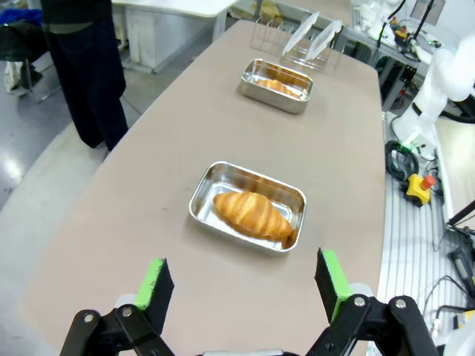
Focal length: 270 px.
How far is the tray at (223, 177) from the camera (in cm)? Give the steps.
Physical size ≈ 19.3 cm
Edge pixels: (197, 187), (301, 226)
Apparent size = √((301 − 197)² + (226 − 187)²) = 111 px
Distance from the camera = focal length × physical size / apparent size = 270 × 19.3 / 111 = 46.9 cm
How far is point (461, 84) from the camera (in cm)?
55.5
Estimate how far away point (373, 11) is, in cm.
171.2
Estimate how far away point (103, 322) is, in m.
0.090
